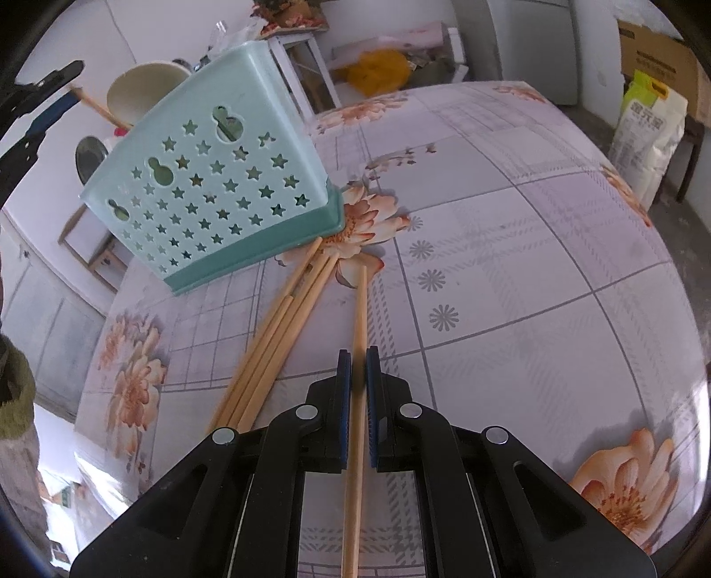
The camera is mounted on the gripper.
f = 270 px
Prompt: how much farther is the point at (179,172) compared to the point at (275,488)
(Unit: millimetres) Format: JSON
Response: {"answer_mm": 87}

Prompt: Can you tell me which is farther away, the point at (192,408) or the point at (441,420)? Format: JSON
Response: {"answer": "point at (192,408)"}

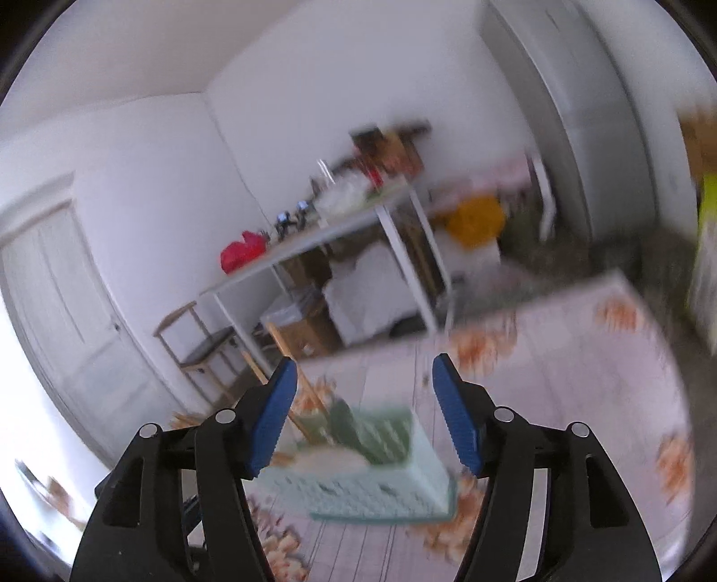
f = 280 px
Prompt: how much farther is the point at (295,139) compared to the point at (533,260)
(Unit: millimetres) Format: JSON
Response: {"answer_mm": 548}

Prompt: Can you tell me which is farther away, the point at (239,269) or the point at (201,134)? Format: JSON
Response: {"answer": "point at (201,134)"}

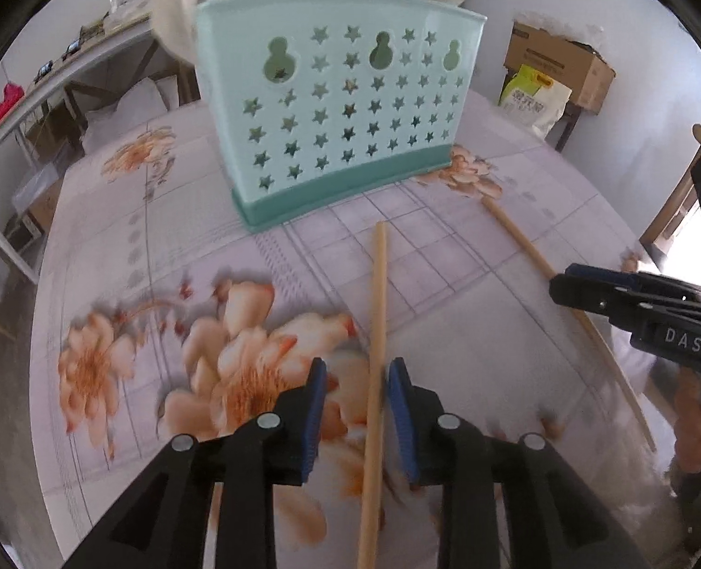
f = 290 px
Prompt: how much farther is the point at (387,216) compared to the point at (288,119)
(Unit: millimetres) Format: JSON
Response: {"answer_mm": 55}

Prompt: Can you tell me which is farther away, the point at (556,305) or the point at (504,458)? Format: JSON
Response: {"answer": "point at (556,305)"}

